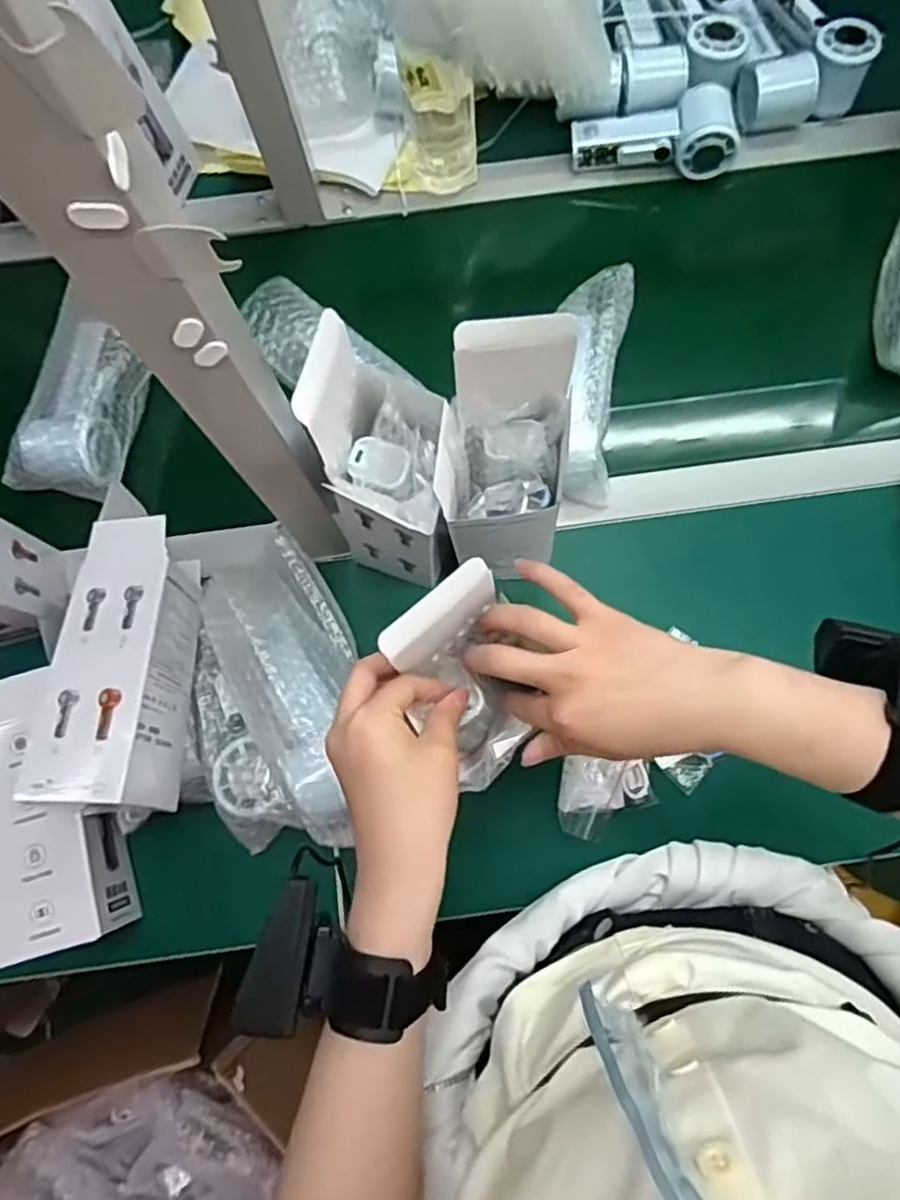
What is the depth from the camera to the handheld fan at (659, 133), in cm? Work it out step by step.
Opposite edges: (575, 170), (737, 121)
Actual size across the line of sight ≈ 16.1 cm
Size in the image = √((737 − 575)² + (170 − 121)²) = 169 px
Focal length ≈ 690 px
Distance = focal length × actual size ÷ size in the image = 690 × 16.1 ÷ 169 = 65.7 cm
